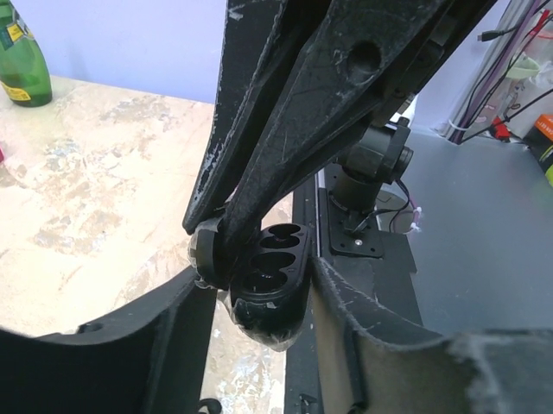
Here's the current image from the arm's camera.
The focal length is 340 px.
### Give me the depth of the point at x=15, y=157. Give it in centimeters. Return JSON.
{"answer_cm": 46.1}

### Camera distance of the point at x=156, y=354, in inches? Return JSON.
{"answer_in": 2.9}

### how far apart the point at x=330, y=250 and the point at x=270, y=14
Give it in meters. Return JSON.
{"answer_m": 0.369}

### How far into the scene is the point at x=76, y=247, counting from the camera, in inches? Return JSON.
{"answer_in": 14.8}

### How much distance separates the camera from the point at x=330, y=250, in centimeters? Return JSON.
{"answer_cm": 43.2}

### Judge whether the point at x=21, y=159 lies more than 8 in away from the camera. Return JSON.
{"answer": true}

